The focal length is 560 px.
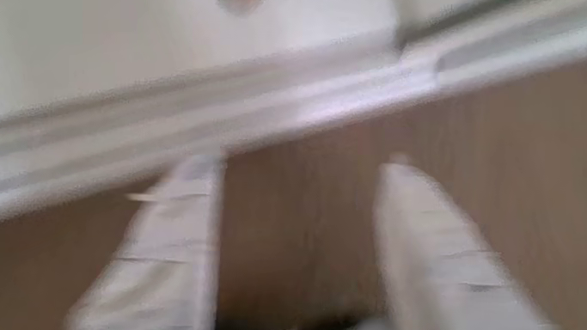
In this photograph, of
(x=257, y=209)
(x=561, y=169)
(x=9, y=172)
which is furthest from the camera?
(x=561, y=169)

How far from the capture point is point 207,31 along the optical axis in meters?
0.72

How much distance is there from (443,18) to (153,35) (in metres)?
0.38

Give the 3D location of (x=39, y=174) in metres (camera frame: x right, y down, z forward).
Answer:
(-0.281, 0.010, 0.597)

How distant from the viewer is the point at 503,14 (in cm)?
69.2

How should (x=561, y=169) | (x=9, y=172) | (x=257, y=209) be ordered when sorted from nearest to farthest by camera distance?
1. (x=9, y=172)
2. (x=257, y=209)
3. (x=561, y=169)

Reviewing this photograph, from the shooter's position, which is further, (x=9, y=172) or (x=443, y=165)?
(x=443, y=165)

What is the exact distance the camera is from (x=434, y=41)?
79.4 cm

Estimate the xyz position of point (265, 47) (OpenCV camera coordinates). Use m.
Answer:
(-0.041, -0.155, 0.761)

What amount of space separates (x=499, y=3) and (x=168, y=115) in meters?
0.41

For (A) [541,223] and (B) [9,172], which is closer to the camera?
(B) [9,172]

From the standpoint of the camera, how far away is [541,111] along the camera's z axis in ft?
3.60

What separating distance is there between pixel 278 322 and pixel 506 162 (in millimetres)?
525

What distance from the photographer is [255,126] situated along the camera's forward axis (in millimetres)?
744

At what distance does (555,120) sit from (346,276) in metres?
0.54

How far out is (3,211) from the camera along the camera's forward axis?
1.876 ft

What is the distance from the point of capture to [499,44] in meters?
0.69

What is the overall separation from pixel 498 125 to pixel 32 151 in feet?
2.60

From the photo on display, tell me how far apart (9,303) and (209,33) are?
40.8cm

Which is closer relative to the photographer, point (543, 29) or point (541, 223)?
point (543, 29)

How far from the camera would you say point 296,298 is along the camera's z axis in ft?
2.70

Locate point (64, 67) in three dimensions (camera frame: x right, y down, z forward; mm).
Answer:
(-260, -109, 618)

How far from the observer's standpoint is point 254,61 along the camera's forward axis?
75.2cm
